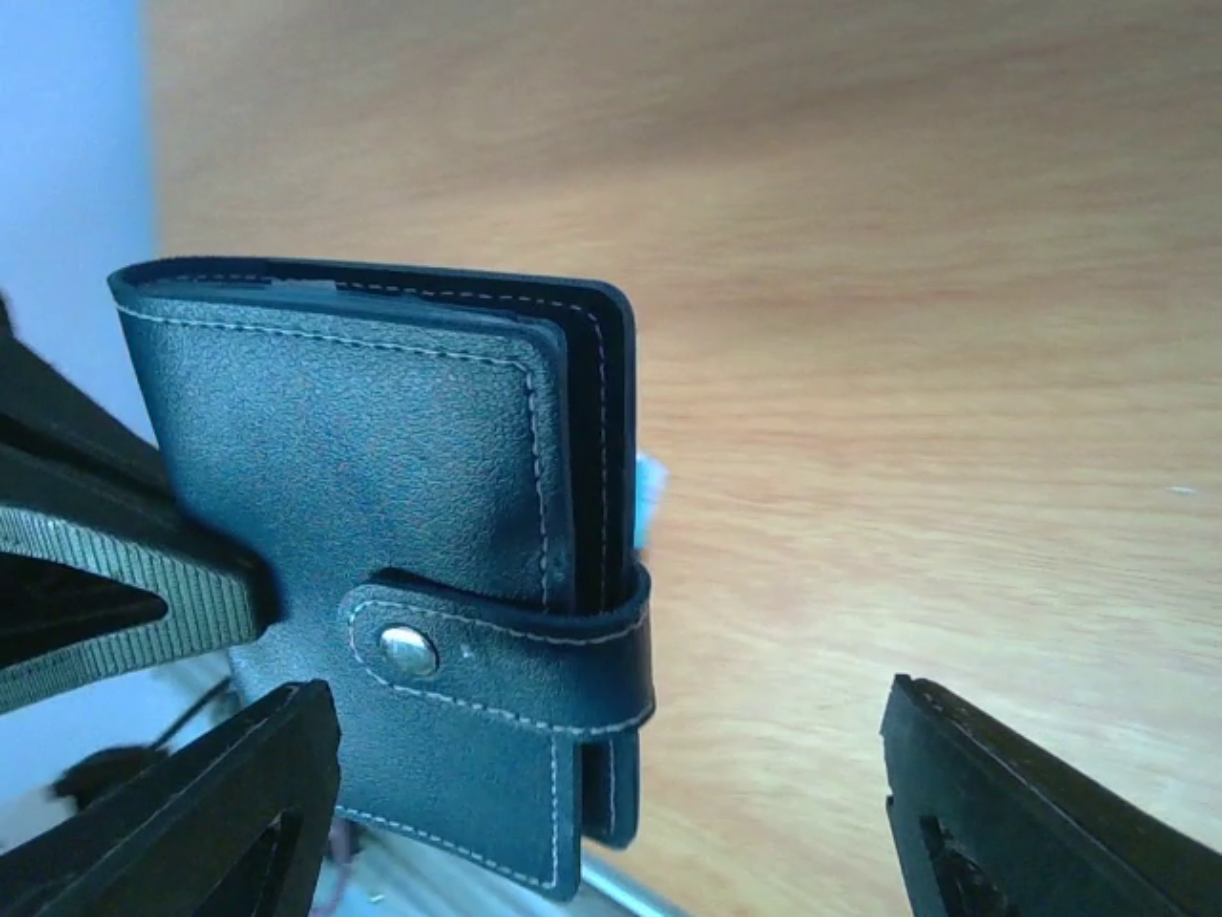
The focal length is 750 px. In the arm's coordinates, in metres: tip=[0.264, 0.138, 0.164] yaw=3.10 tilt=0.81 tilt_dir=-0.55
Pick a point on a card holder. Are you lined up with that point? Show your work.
Card holder: at (409, 434)
Where the gripper would land if it went straight down: (659, 696)
Offset right in the image ~ -0.021 m
Offset up in the image ~ 0.036 m
Image right, in the arm's axes = (cos(yaw), sin(yaw)) = (cos(3.10), sin(3.10)) = (-0.999, 0.042)
Image up, in the arm's axes = (-sin(yaw), cos(yaw)) = (-0.042, -0.999)
Move = offset right * image right + offset up * image up = -0.021 * (-0.999, 0.042) + 0.036 * (-0.042, -0.999) = (0.019, -0.037) m
Goal = tip + move = (0.264, 0.138) + (0.019, -0.037) = (0.283, 0.101) m
Length of the move = sqrt(0.019**2 + (-0.037)**2) = 0.042 m
Lined up (within 0.02 m)? 0.042 >= 0.02, so no
